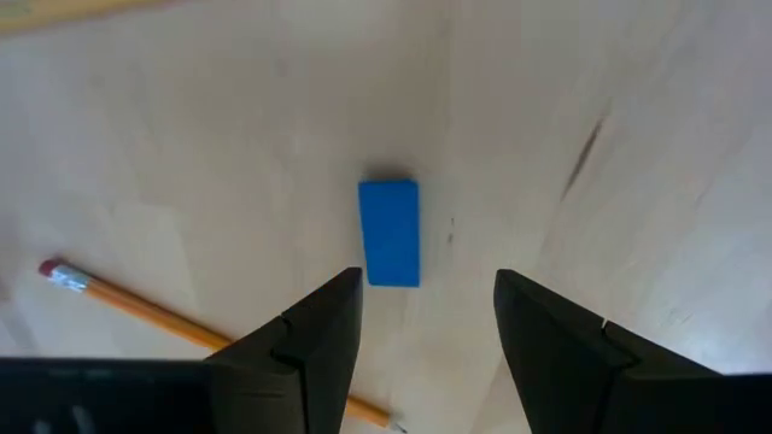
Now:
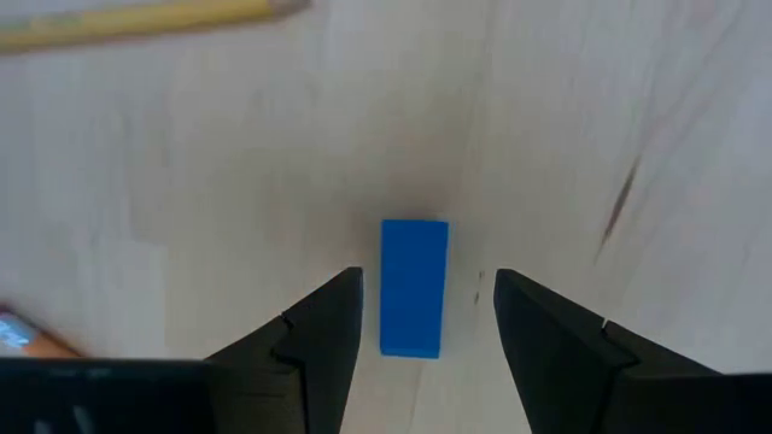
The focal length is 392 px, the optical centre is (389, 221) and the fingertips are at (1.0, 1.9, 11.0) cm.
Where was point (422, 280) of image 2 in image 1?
[397, 232]
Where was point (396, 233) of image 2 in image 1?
[372, 194]
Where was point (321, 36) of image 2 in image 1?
out of view
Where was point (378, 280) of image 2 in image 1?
[360, 232]
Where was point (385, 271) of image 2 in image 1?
[365, 225]
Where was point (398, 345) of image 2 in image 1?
[383, 279]
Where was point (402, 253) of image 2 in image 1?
[376, 212]
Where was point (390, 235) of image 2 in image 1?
[366, 196]
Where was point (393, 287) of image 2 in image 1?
[372, 239]
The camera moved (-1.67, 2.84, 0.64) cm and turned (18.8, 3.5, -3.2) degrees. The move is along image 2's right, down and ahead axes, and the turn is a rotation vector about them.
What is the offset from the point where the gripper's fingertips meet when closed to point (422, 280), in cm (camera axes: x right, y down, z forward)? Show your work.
Same point in image 1: (397, 232)
Lens distortion: small
Without the rotation = (397, 232) rotated by (-18.8, -3.5, 3.2) degrees = (368, 367)
Disparity in y = 367 - 280 = 87 px
Pixels from centre = 367 - 221 = 146 px
Depth = (focal length * move down - pixels from centre * move ahead) / disparity = (392 * 2.84 - 146 * 0.64) / 87 = (1113.28 - 93.44) / 87 = 1019.84 / 87 = 11.7 cm
Right of the camera = (x - centre x) * depth / focal length = (422 - 389) * 11.7 / 392 = 1.0 cm
Down from the camera = (y - centre y) * depth / focal length = (280 - 221) * 11.7 / 392 = 1.8 cm
From the fingertips = (right, down, depth) - fingertips = (1.0, 1.8, 11.7) - (1.0, 1.9, 11.0) = (0.0, -0.1, 0.7) cm
Between the fingers? maybe
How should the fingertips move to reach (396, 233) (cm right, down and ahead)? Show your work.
Same point in image 1: (372, 194)
Lens distortion: small
Without the rotation = (372, 194) rotated by (-18.8, -3.5, 3.2) degrees = (345, 323)
Disparity in y = 323 - 233 = 90 px
Pixels from centre = 323 - 221 = 102 px
Depth = (focal length * move down - pixels from centre * move ahead) / disparity = (392 * 2.84 - 102 * 0.64) / 90 = (1113.28 - 65.28) / 90 = 1048 / 90 = 11.6 cm
Right of the camera = (x - centre x) * depth / focal length = (396 - 389) * 11.6 / 392 = 0.2 cm
Down from the camera = (y - centre y) * depth / focal length = (233 - 221) * 11.6 / 392 = 0.4 cm
From the fingertips = (right, down, depth) - fingertips = (0.2, 0.4, 11.6) - (1.0, 1.9, 11.0) = (-0.8, -1.5, 0.6) cm
Between the fingers? maybe
